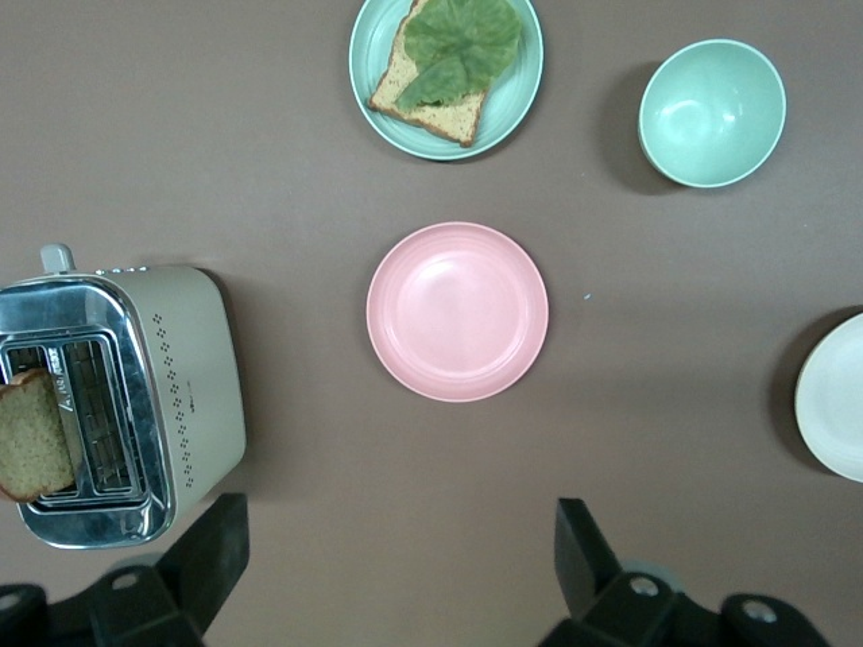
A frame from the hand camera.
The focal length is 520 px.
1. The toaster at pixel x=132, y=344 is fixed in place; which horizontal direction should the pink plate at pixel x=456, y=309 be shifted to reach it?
left
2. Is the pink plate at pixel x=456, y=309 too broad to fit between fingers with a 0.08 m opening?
yes
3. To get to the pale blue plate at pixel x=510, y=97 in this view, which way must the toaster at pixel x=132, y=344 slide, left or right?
right
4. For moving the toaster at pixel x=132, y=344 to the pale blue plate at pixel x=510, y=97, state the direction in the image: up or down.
up
